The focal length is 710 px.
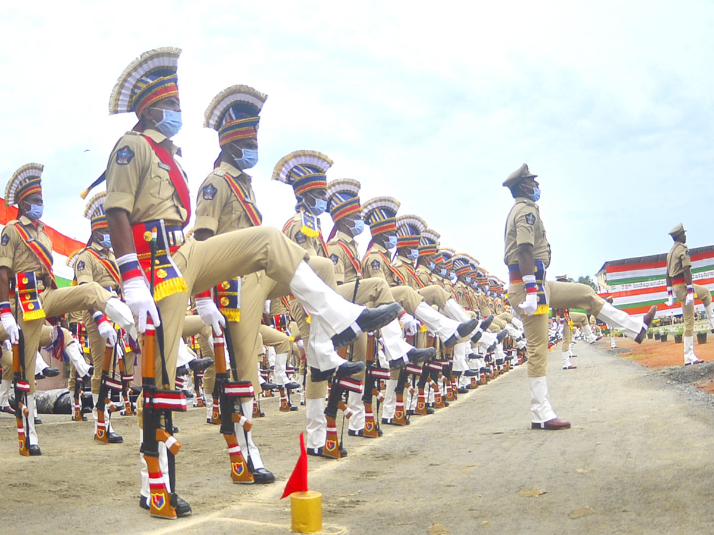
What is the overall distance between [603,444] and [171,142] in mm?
4335

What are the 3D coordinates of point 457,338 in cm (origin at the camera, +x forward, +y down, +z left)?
(891, 90, -127)

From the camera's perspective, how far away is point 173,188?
492 cm

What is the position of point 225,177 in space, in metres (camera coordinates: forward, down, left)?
(5.99, -0.76, 1.11)

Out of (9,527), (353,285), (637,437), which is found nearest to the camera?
(9,527)

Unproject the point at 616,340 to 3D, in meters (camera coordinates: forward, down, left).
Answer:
(39.22, 4.07, -14.40)

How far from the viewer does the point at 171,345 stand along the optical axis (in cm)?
463

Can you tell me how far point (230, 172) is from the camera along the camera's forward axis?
6094 millimetres

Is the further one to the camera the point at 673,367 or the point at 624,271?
the point at 624,271

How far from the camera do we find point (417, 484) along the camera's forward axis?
16.9ft

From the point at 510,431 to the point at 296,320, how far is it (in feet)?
8.64

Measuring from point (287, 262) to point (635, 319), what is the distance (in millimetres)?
5374

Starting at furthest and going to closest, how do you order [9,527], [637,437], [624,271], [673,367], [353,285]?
[624,271], [673,367], [353,285], [637,437], [9,527]

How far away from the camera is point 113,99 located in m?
5.07

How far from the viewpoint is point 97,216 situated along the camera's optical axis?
10.4 m

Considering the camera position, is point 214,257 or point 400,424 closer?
point 214,257

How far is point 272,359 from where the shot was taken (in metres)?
15.2

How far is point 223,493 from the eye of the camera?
5133 mm

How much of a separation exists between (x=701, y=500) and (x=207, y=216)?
13.3 feet

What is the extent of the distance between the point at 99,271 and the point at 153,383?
6.09m

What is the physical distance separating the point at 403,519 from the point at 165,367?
5.83 ft

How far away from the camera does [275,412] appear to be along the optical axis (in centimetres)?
1255

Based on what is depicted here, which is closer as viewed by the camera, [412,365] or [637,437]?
[637,437]
